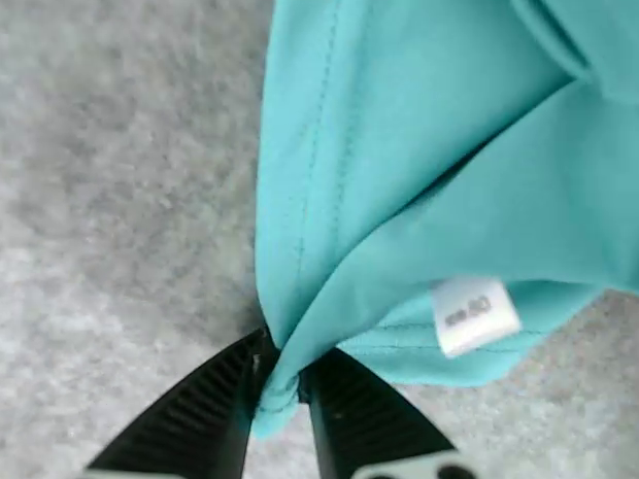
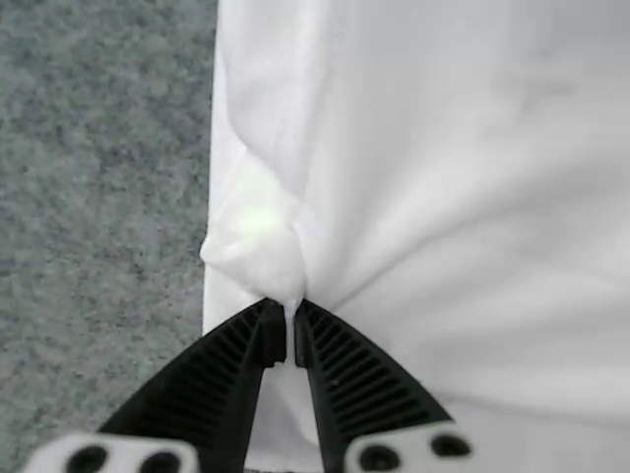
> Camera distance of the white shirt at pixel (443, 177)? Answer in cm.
11.1
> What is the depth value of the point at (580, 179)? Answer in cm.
11.0
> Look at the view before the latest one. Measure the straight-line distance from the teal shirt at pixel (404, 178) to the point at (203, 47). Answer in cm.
4.8
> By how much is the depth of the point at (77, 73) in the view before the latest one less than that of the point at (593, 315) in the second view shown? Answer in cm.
3.2
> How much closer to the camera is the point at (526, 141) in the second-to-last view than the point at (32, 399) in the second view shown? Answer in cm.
3.0
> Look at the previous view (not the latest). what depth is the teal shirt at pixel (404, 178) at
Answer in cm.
10.1
